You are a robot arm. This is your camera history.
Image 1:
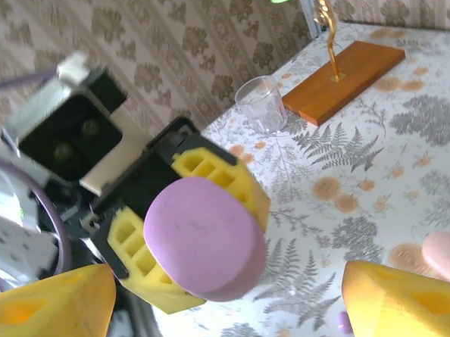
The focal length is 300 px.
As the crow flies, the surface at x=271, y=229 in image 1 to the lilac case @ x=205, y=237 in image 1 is 34.7 cm.
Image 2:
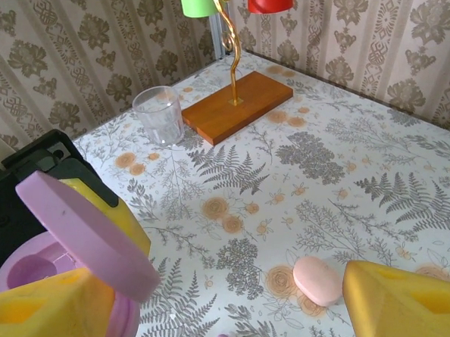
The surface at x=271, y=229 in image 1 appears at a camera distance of 44.8 cm.
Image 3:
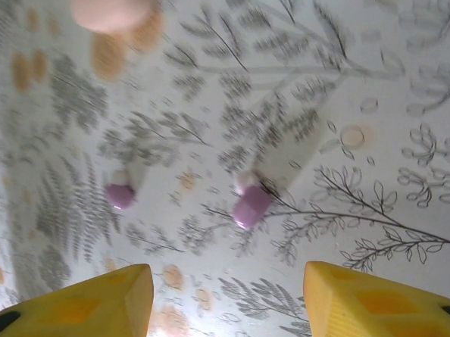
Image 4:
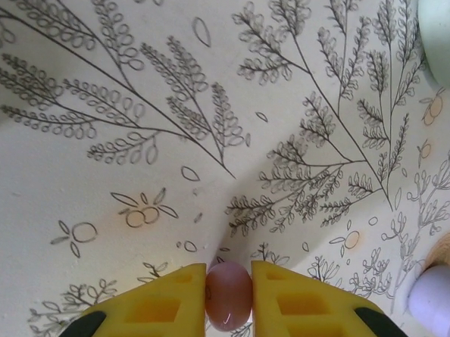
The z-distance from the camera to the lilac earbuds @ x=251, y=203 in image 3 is 14.1 cm.
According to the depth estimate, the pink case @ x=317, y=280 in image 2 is 33.7 cm from the camera.
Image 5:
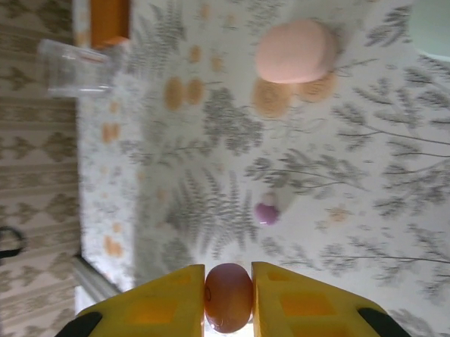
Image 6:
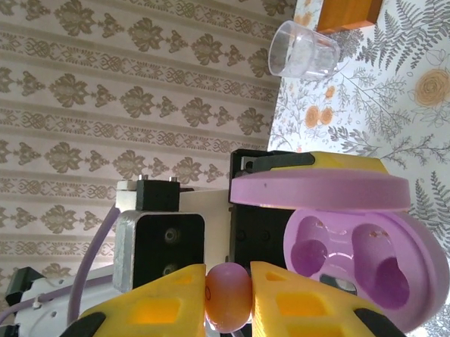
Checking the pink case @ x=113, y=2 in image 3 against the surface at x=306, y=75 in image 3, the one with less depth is the surface at x=306, y=75 in image 3.
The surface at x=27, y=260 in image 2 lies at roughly 11.2 cm from the camera.
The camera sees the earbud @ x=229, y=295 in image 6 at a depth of 8.5 cm.
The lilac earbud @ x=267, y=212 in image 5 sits 24.7 cm from the camera.
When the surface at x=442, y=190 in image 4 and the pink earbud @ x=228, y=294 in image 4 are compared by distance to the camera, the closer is the pink earbud @ x=228, y=294 in image 4.
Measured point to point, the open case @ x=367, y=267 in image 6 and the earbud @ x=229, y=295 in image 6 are 4.7 cm apart.
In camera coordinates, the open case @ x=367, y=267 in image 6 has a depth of 9.6 cm.
